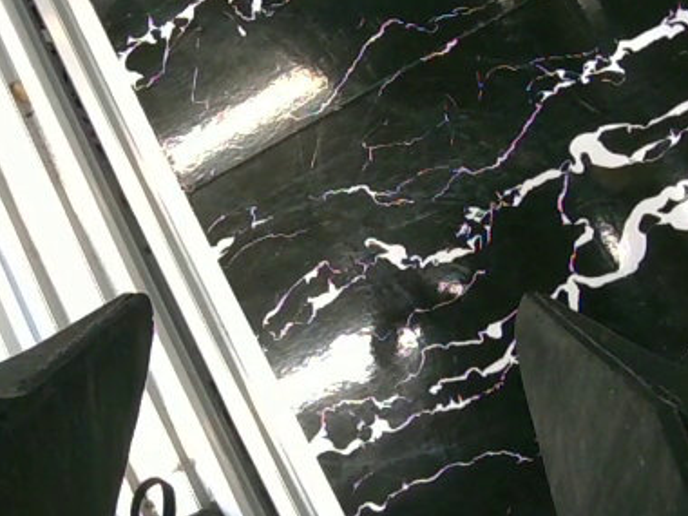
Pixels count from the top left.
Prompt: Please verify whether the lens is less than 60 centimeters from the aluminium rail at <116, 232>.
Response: yes

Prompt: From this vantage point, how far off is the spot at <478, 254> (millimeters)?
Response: 327

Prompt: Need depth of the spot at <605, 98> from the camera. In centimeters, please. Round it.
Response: 32

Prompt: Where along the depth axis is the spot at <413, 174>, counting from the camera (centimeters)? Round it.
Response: 33

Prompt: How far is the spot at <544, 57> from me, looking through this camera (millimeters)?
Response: 323

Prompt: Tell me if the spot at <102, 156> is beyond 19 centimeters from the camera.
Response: yes

